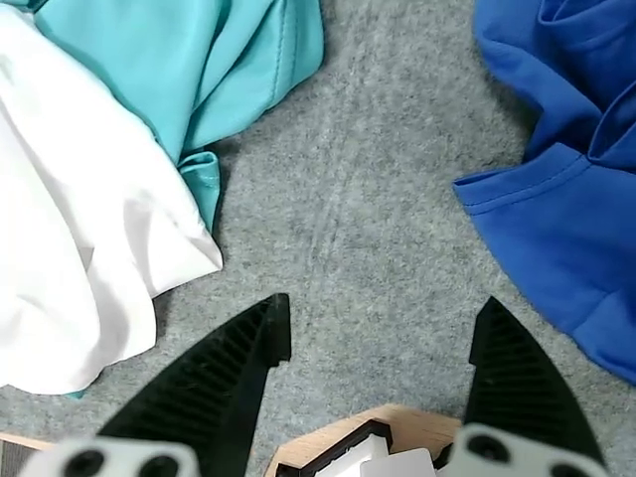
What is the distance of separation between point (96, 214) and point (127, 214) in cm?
1.4

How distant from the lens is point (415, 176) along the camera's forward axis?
0.23 metres

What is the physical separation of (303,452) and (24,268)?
19.9 centimetres

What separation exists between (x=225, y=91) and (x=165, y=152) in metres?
0.04

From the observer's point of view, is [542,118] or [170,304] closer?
[542,118]

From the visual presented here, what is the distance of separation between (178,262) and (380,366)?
0.433ft

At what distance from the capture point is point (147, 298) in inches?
9.60

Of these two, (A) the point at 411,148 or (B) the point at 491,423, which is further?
(A) the point at 411,148

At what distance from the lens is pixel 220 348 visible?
10.5 centimetres

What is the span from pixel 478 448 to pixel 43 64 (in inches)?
8.74

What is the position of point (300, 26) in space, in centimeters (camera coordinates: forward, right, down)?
(19.7, -0.2, -9.1)

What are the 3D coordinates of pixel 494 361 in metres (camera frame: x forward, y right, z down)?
(0.098, 0.041, 0.027)

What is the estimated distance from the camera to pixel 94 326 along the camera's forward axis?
0.24 metres

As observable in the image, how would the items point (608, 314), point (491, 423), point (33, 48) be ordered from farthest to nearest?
point (608, 314) → point (33, 48) → point (491, 423)

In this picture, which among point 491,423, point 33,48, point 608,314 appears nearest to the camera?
point 491,423

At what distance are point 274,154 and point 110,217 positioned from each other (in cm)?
8.7

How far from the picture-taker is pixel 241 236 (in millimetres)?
250

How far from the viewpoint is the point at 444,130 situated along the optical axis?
22.6 cm

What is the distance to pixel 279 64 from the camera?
19.5 centimetres

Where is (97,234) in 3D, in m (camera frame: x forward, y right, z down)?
(0.225, -0.103, -0.001)

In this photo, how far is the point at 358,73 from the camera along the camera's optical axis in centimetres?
22.0

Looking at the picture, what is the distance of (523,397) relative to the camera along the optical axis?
0.09 metres

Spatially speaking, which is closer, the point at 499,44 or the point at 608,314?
the point at 499,44
